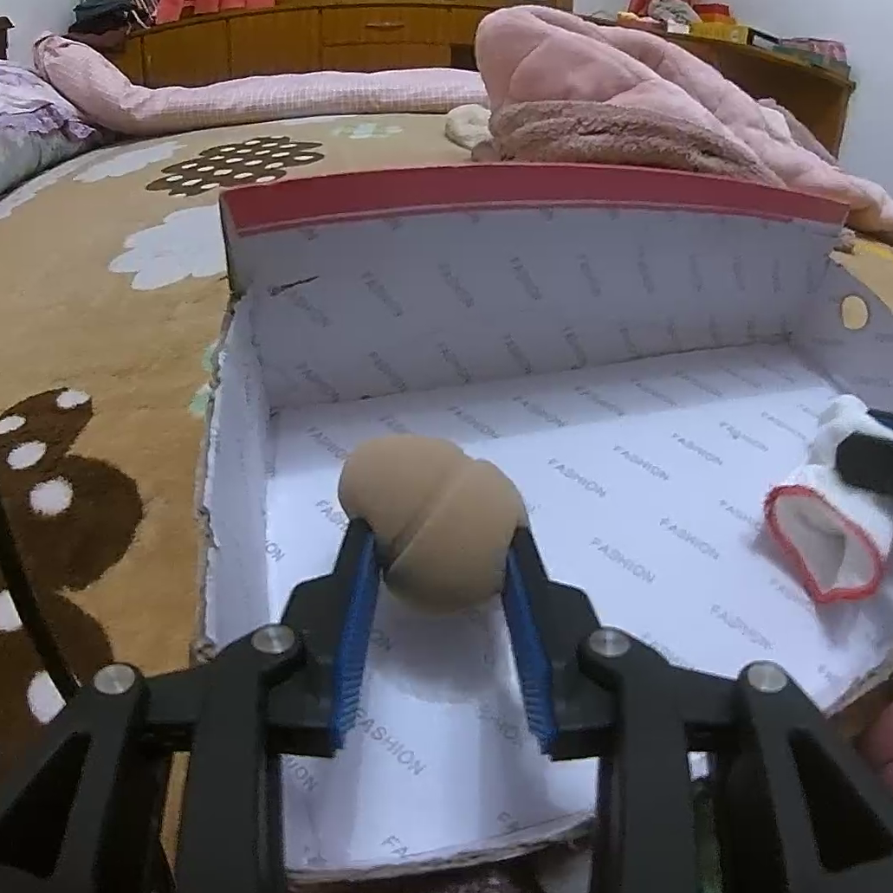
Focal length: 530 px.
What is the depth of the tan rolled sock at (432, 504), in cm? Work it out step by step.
Actual size: about 3.6 cm
Opposite edges: (395, 592), (458, 446)
Apparent size = sqrt((458 - 395)^2 + (592 - 446)^2) = 159 px
Distance from the camera = focal length * actual size / apparent size = 530 * 3.6 / 159 = 12.0 cm
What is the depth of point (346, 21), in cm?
171.1
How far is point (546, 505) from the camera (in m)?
0.166
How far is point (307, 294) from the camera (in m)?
0.172
